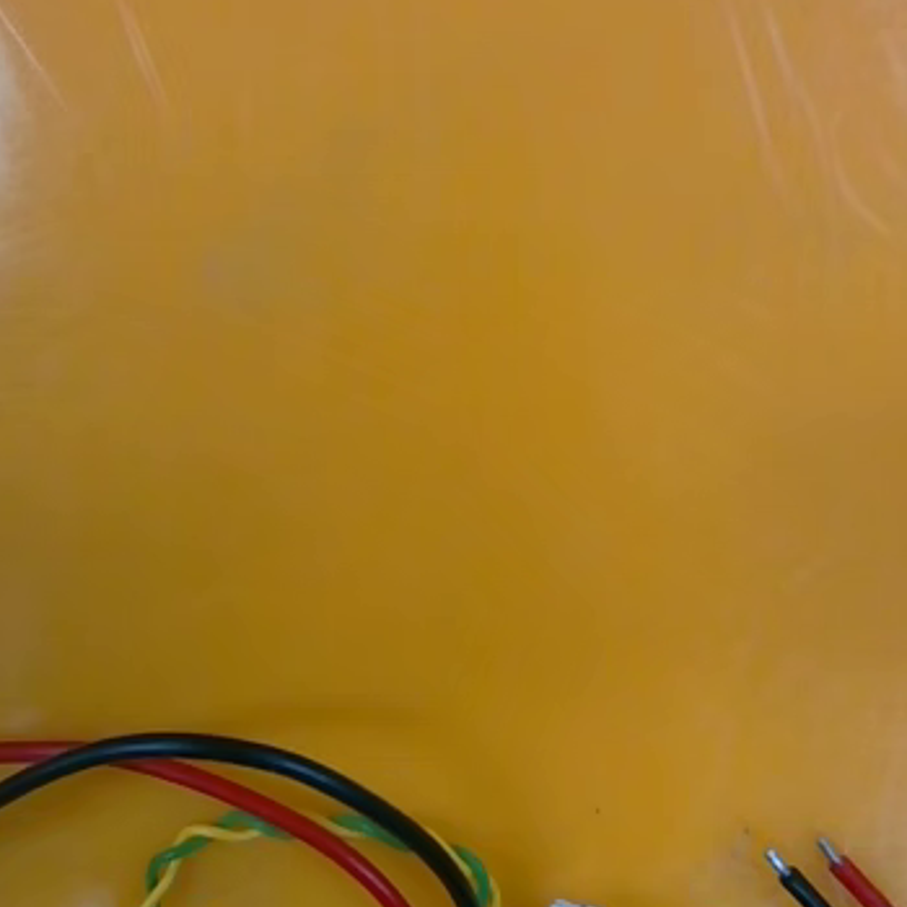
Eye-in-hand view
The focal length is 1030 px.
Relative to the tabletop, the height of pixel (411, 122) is 0.00 m.
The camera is 0.08 m above the tabletop.
